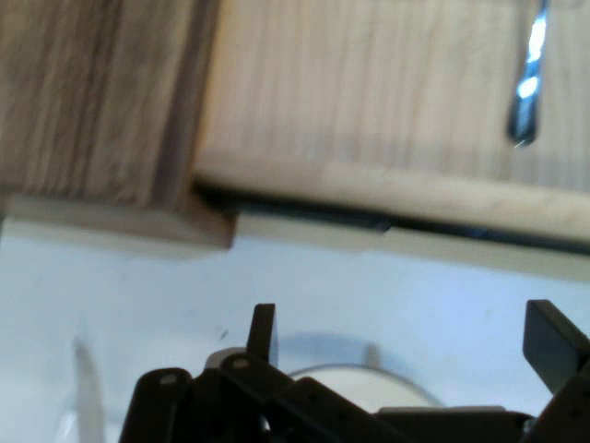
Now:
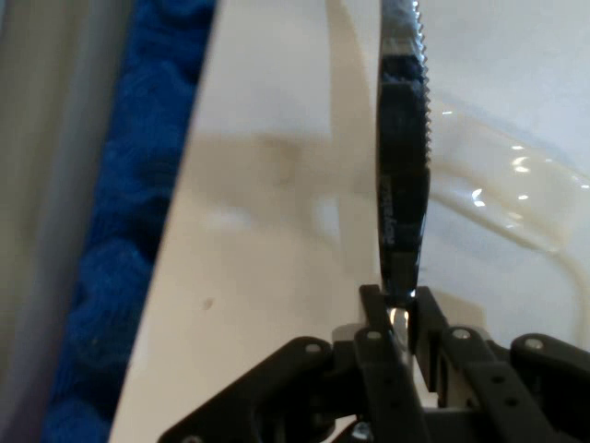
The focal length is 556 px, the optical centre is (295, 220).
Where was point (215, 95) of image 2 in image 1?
out of view
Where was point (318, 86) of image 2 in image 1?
[16, 425]
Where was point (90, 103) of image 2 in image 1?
out of view
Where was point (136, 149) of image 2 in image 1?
out of view
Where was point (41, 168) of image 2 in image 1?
out of view
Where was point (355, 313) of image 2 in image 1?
out of view
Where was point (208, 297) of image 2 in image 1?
out of view
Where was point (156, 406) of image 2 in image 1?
out of view
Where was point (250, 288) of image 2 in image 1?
out of view
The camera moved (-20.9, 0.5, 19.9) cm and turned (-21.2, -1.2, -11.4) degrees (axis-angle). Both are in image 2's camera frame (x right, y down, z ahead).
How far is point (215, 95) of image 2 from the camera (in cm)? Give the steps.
In image 1: out of view, so can't triangulate
Depth by eye ~ 22.8 cm
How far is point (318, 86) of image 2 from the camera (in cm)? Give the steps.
In image 1: (16, 425)
Lens distortion: small
Corrected for the turn = (16, 425) rotated by (21.2, 1.2, 11.4) degrees = (29, 157)
Shift in x = 29 - 318 = -289 px
Pixels from centre = 29 - 295 = -266 px
Depth = (focal length * move right - pixels from centre * move ahead) / shift = (556 * (-20.9) - (-266) * 19.9) / (-289) = (-11620.4 - (-5293.4)) / (-289) = -6327 / (-289) = 21.9 cm
